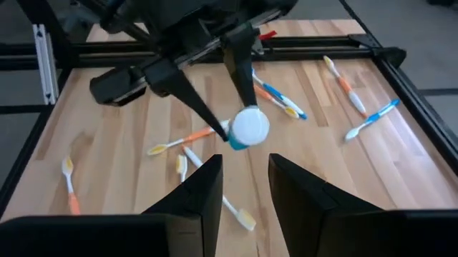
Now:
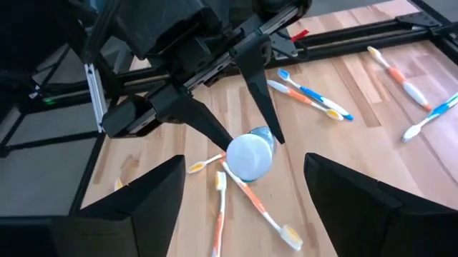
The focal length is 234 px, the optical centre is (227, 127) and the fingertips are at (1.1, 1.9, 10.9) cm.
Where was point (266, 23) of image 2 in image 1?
[254, 18]
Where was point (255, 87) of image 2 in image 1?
[243, 72]
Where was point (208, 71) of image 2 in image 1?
[199, 52]
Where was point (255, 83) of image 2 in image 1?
[243, 69]
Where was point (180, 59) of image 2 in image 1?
[180, 37]
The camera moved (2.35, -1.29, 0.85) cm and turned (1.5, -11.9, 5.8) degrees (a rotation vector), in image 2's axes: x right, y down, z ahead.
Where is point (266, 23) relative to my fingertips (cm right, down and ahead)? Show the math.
Same point in image 1: (254, 18)
Lens distortion: small
With the camera's turn undone = (254, 18) rotated by (-1.5, 11.9, -5.8) degrees = (293, 16)
Shift in x = 293 − 266 = 27 px
Pixels from centre = 293 − 227 = 66 px
Depth = (focal length × move right − pixels from centre × move ahead) / shift = (234 × 2.35 − 66 × 0.85) / 27 = (549.9 − 56.1) / 27 = 493.8 / 27 = 18.3 cm
Right of the camera = (x − centre x) × depth / focal length = (266 − 227) × 18.3 / 234 = 3.1 cm
Down from the camera = (y − centre y) × depth / focal length = (23 − 127) × 18.3 / 234 = -8.1 cm
Offset = (right, down, depth) − fingertips = (3.1, -8.1, 18.3) − (1.1, 1.9, 10.9) = (2.0, -10.0, 7.4) cm
Between the fingers? no
